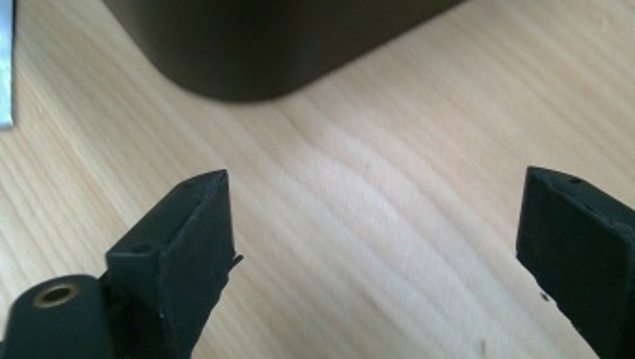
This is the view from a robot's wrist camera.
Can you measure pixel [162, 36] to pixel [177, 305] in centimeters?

About 10.3cm.

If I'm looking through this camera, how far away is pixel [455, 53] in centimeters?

About 19.3cm.

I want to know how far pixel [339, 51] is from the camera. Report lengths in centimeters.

About 16.4cm.

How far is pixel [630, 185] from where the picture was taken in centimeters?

About 17.7cm.

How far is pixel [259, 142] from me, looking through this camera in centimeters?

About 15.7cm.

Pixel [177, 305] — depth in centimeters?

About 6.8cm.

